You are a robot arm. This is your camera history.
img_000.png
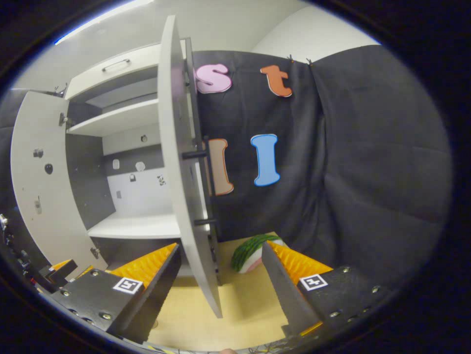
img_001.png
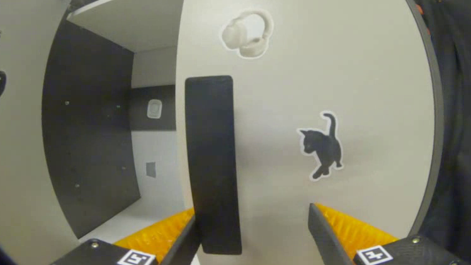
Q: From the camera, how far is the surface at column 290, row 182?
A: 14.9 centimeters
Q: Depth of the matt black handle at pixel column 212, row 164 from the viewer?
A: 12.0 centimeters
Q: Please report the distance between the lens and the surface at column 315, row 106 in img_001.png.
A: 14.2 centimeters
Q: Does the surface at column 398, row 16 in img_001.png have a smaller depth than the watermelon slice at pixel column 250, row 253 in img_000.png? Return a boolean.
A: true
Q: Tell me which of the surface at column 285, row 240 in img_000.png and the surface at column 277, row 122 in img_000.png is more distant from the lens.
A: the surface at column 285, row 240 in img_000.png
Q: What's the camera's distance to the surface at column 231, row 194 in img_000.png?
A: 81.2 centimeters
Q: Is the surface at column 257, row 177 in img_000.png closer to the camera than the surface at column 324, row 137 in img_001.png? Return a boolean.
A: false
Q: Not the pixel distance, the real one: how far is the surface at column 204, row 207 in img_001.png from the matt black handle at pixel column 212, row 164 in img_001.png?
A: 3.6 centimeters
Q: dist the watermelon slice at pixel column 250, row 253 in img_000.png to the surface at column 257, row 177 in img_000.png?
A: 42.6 centimeters
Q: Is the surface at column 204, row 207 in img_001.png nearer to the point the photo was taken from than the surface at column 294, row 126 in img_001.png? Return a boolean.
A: true
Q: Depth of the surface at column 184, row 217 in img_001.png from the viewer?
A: 12.8 centimeters
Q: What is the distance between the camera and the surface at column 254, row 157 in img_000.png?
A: 79.2 centimeters
